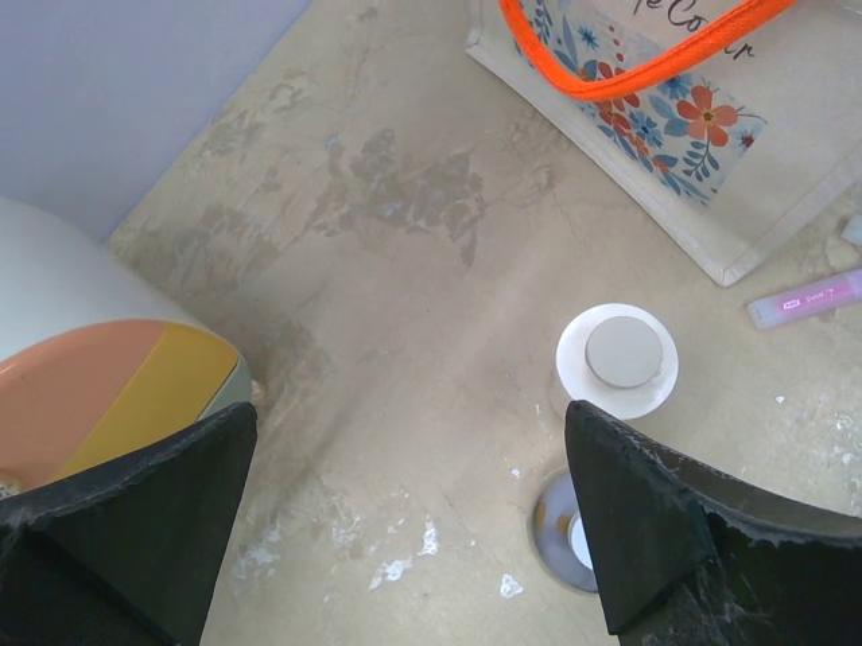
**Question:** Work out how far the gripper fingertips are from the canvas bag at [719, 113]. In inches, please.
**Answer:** 11.5

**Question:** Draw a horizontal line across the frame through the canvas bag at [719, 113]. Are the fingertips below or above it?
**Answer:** below

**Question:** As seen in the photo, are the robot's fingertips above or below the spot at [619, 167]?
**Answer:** below

